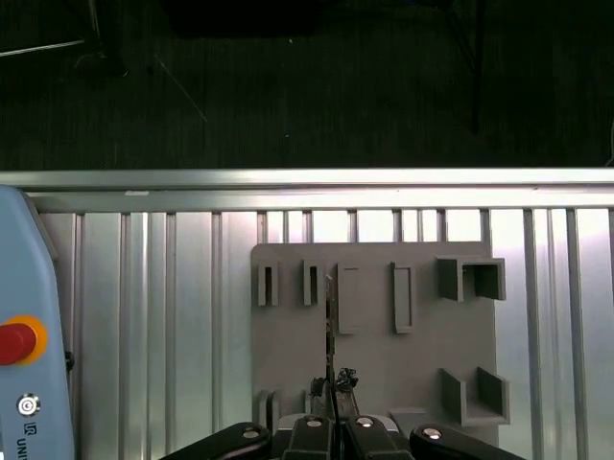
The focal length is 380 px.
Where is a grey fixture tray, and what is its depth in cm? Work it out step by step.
Location: (414, 302)
Edge pixels: (252, 342), (494, 342)
Apparent size = 494 - 252 = 242 px
Real size ~ 20.7 cm
Depth = focal length * real size / apparent size = 380 * 20.7 / 242 = 32.5 cm
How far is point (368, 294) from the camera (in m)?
0.32
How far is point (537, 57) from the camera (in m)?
1.16
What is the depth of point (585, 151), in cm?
115.1
